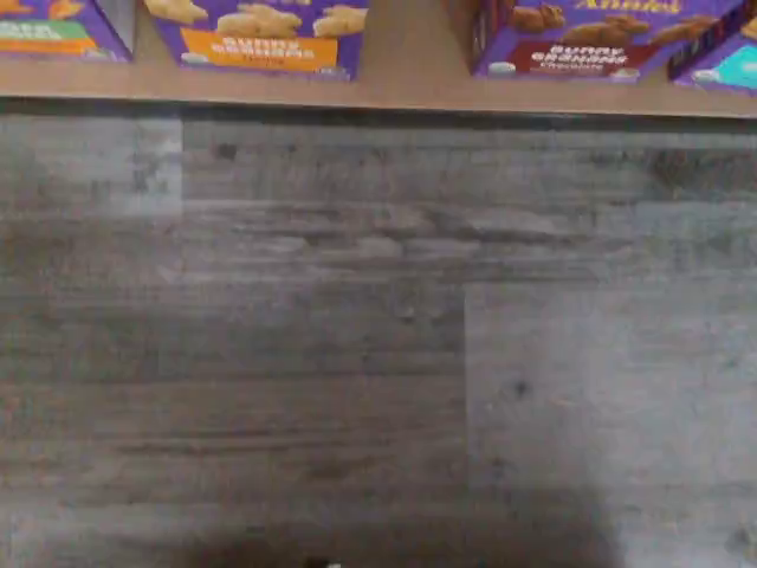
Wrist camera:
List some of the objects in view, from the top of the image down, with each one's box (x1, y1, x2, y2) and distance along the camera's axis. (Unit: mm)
purple snack box: [145, 0, 369, 80]; 486 mm
purple snack box: [473, 0, 743, 83]; 503 mm
purple snack box: [668, 0, 757, 95]; 543 mm

